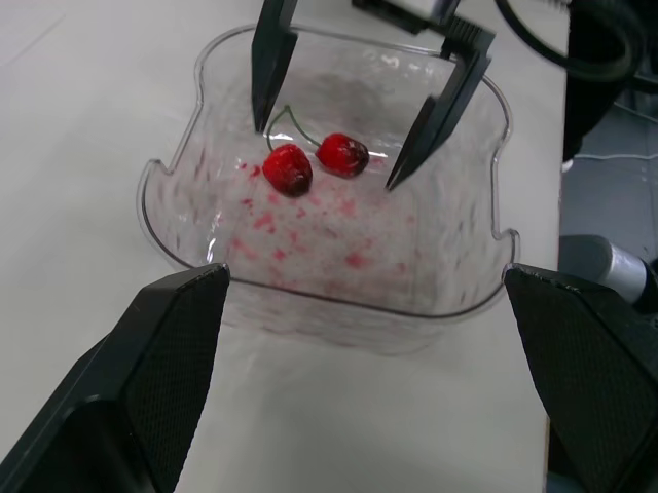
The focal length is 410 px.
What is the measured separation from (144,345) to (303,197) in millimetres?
195

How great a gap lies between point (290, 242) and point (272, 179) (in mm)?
42

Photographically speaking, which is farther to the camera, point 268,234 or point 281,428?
point 268,234

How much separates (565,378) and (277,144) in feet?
0.74

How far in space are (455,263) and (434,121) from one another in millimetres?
84

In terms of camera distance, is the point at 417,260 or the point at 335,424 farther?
the point at 417,260

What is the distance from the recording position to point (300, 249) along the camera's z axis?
23.2cm

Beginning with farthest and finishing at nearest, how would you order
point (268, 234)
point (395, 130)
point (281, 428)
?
point (395, 130) → point (268, 234) → point (281, 428)

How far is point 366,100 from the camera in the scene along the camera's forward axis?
0.29 meters

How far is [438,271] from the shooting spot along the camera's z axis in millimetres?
235

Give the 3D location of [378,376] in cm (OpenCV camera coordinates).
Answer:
(2.4, 6.4, 20.1)

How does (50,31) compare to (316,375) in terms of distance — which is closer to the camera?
(316,375)

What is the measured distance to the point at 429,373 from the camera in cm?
20.4

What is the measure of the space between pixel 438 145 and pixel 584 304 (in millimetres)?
157

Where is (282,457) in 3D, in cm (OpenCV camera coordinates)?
(-2.1, 9.2, 17.7)

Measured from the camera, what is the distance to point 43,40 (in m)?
0.29

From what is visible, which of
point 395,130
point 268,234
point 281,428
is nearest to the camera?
point 281,428

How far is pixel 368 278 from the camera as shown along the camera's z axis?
0.23 meters

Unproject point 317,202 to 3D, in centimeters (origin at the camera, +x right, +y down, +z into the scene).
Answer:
(-0.9, -2.7, 24.9)

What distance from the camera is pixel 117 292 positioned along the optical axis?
205 mm

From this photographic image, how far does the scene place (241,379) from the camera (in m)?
0.19

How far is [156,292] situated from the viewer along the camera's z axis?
0.07m
